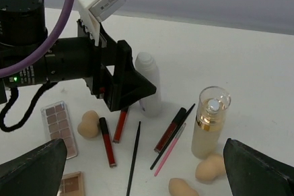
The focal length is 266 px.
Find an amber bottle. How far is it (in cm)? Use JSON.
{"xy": [209, 122], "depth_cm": 36.7}
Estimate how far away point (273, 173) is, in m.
0.091
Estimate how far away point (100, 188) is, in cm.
46.3
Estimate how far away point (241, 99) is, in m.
0.528
